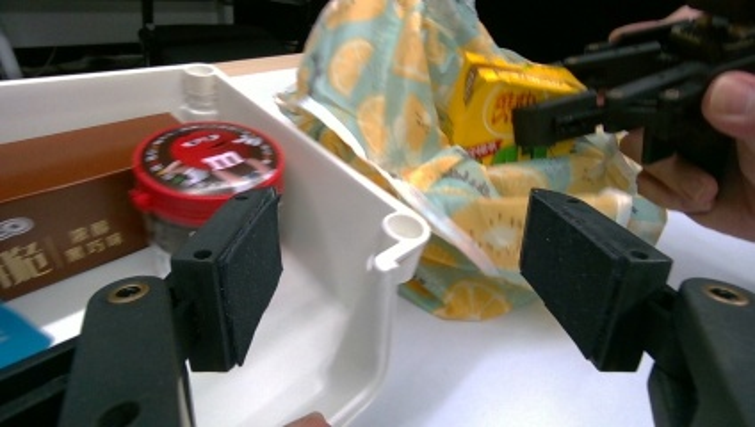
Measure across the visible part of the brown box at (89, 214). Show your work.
Real span ≈ 7.2 cm
Edge pixels: (73, 130), (99, 264)
Span in pixels = sqrt((99 - 73)^2 + (264 - 130)^2) = 136 px
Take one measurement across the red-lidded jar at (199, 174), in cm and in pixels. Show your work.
Real span ≈ 6.7 cm
Edge pixels: (144, 214), (261, 131)
Span in pixels = sqrt((261 - 144)^2 + (214 - 131)^2) = 143 px
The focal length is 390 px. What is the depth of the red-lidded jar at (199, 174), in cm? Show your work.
Depth = focal length * real span / span in pixels = 390 * 6.7 / 143 = 18.3 cm
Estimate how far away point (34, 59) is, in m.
1.483
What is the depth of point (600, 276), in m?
0.078
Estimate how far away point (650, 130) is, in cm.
20.1
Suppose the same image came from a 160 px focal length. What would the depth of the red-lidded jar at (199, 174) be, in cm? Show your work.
Depth = focal length * real span / span in pixels = 160 * 6.7 / 143 = 7.5 cm
